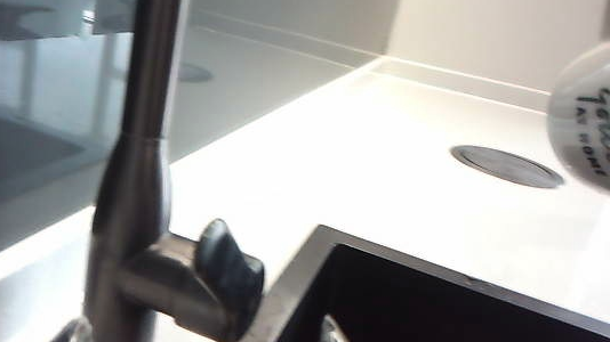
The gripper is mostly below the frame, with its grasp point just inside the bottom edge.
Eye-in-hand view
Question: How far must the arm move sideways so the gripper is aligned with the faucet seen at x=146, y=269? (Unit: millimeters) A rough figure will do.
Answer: 45 millimetres to the left.

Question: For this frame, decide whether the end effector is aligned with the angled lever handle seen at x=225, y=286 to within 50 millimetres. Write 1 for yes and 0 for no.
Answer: 0

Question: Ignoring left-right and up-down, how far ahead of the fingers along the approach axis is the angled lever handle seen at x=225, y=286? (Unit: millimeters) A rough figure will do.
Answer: About 87 millimetres.

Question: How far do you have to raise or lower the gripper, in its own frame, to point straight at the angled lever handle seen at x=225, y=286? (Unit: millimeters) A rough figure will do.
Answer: 75 millimetres down.

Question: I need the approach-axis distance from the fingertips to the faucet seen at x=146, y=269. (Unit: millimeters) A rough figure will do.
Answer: About 126 millimetres.

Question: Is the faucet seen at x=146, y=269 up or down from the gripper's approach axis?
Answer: Down.

